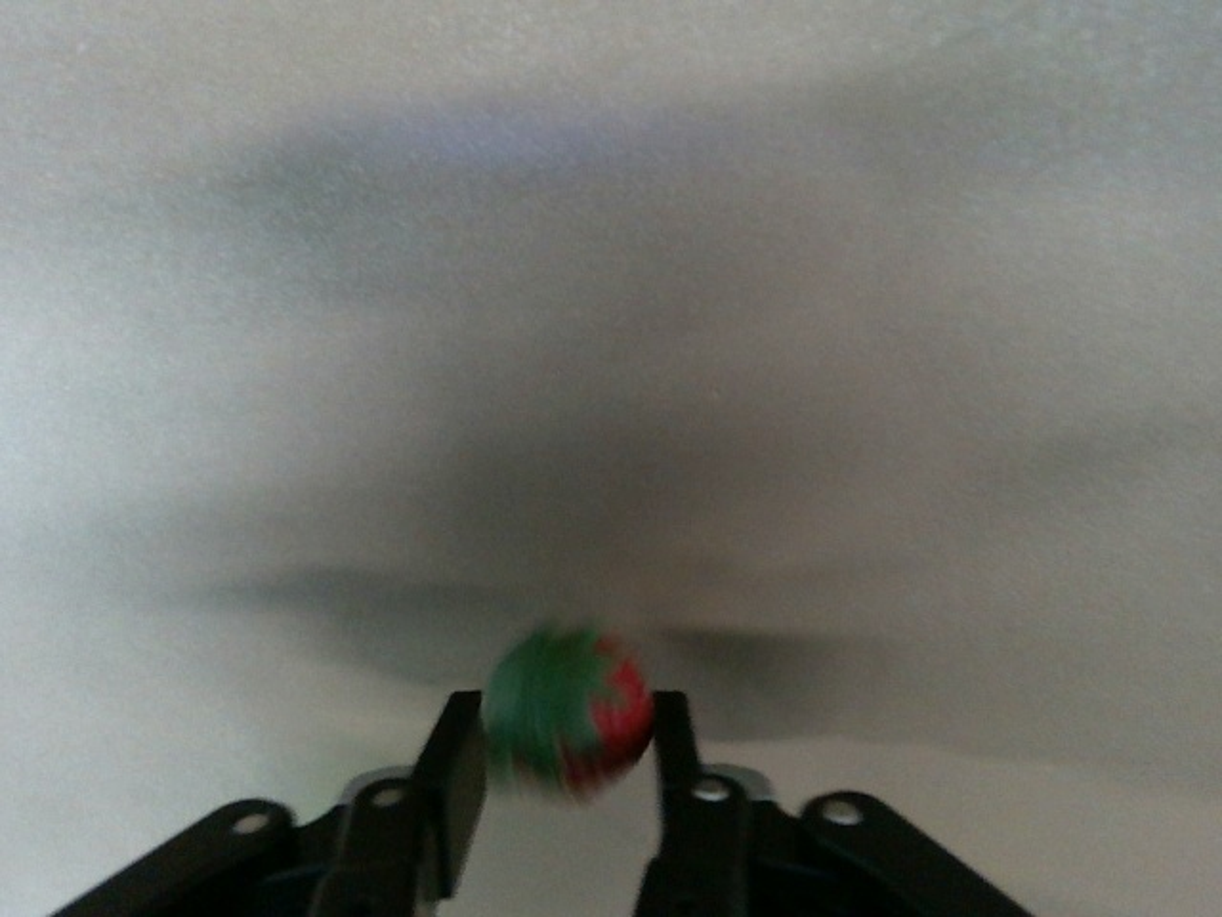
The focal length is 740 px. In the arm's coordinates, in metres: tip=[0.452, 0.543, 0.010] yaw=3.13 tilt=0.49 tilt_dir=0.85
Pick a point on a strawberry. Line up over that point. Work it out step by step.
Strawberry: at (564, 709)
Going straight down, the gripper lands at: (580, 703)
Offset right in the image ≈ 0.007 m (measured in the arm's xy plane; from this camera angle, the point appears left of the landing spot)
Offset up in the image ≈ 0.024 m
Image right, in the arm's axes = (cos(yaw), sin(yaw)) = (cos(3.13), sin(3.13)) = (-1.000, 0.012)
Image up, in the arm's axes = (-sin(yaw), cos(yaw)) = (-0.012, -1.000)
Move = offset right · image right + offset up · image up = 0.007 · (-1.000, 0.012) + 0.024 · (-0.012, -1.000) = (-0.007, -0.024) m
Target = tip + move = (0.452, 0.543) + (-0.007, -0.024) = (0.445, 0.519) m
Distance to move = √((-0.007)² + (-0.024)²) = 0.025 m
Already lined up (within 0.02 m)? 0.025 ≥ 0.02, so no
